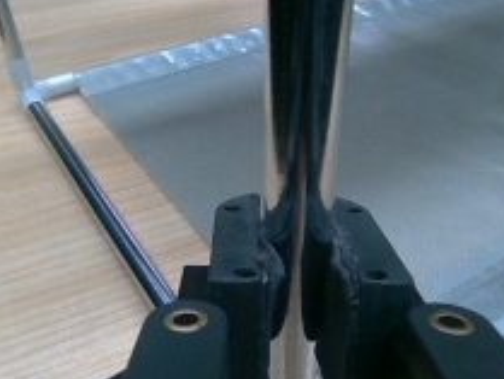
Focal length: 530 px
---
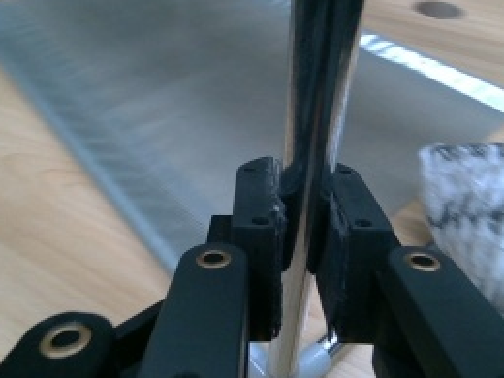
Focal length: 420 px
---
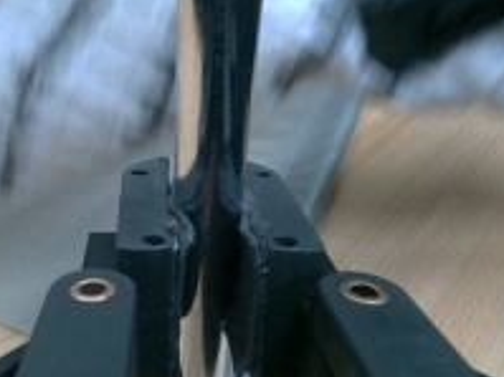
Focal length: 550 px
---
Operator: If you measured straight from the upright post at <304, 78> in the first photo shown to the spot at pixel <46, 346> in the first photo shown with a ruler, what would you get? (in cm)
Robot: 14.1 centimetres.
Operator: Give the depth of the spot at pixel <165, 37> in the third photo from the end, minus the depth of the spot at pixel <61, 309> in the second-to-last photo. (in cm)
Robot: 21.7 centimetres.
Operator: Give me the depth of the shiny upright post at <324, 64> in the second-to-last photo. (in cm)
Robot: 6.4 centimetres.
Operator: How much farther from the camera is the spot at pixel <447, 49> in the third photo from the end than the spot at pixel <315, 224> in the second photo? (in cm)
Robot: 28.2 centimetres.
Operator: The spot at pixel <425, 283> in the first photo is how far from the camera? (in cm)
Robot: 19.9 centimetres.
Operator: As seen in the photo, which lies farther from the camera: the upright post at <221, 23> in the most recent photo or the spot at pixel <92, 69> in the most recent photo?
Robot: The spot at pixel <92, 69> in the most recent photo.
